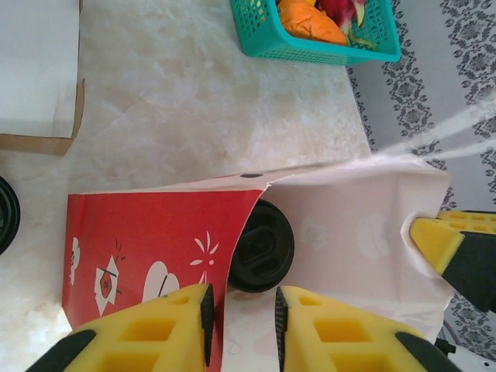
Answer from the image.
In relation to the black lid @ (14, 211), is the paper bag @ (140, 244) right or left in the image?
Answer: Right
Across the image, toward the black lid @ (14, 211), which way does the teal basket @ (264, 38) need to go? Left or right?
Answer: Left
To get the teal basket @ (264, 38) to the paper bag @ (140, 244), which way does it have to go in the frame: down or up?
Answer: Down
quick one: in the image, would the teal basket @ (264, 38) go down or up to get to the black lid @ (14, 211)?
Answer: Down
